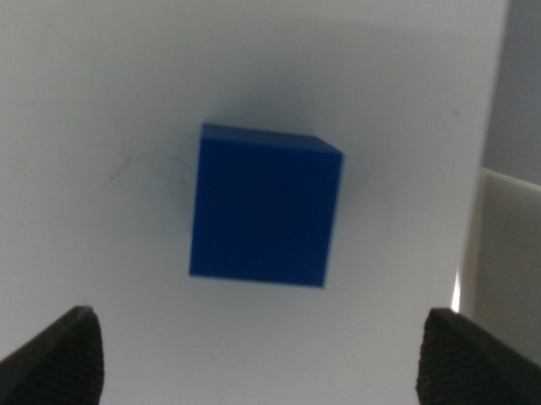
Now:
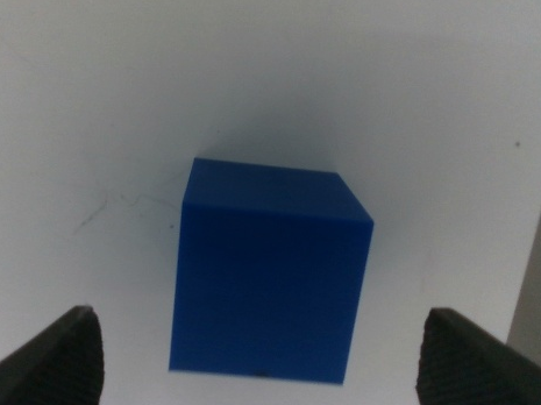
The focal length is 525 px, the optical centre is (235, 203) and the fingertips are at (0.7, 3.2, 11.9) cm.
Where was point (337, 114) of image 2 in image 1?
[315, 88]
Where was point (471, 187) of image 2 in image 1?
[422, 148]
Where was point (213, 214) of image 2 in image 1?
[225, 148]
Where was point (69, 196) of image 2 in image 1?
[100, 154]
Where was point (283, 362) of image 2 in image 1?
[278, 266]
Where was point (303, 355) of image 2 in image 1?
[293, 260]
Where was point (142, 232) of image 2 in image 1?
[160, 185]
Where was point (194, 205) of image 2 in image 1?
[211, 141]
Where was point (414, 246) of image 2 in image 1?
[379, 195]
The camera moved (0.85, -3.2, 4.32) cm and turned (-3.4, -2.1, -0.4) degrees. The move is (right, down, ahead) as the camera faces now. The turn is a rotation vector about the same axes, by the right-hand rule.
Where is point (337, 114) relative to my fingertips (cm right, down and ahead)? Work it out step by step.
In image 1: (315, 88)
Lens distortion: small
Corrected for the turn = (315, 88) rotated by (3.4, 2.1, 0.4) degrees = (337, 55)
Disparity in y = 55 − 114 = -59 px
Pixels from centre = 55 − 203 = -148 px
Depth = (focal length × move down − pixels from centre × move ahead) ÷ disparity = (525 × (-3.2) − (-148) × 4.32) ÷ (-59) = (-1680 − (-639.36)) ÷ (-59) = -1040.64 ÷ (-59) = 17.6 cm
Right of the camera = (x − centre x) × depth ÷ focal length = (337 − 235) × 17.6 ÷ 525 = 3.4 cm
Down from the camera = (y − centre y) × depth ÷ focal length = (114 − 203) × 17.6 ÷ 525 = -3.0 cm
From the fingertips = (right, down, depth) − fingertips = (3.4, -3.0, 17.6) − (0.7, 3.2, 11.9) = (2.7, -6.2, 5.7) cm
If I closed now, would that point be between the fingertips? no
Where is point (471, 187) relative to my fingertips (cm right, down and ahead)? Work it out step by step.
In image 1: (422, 148)
Lens distortion: small
Corrected for the turn = (422, 148) rotated by (3.4, 2.1, 0.4) degrees = (446, 117)
Disparity in y = 117 − 187 = -70 px
Pixels from centre = 117 − 203 = -86 px
Depth = (focal length × move down − pixels from centre × move ahead) ÷ disparity = (525 × (-3.2) − (-86) × 4.32) ÷ (-70) = (-1680 − (-371.52)) ÷ (-70) = -1308.48 ÷ (-70) = 18.7 cm
Right of the camera = (x − centre x) × depth ÷ focal length = (471 − 235) × 18.7 ÷ 525 = 8.4 cm
Down from the camera = (y − centre y) × depth ÷ focal length = (187 − 203) × 18.7 ÷ 525 = -0.6 cm
From the fingertips = (right, down, depth) − fingertips = (8.4, -0.6, 18.7) − (0.7, 3.2, 11.9) = (7.7, -3.8, 6.8) cm
If I closed now, would that point be between the fingertips? no
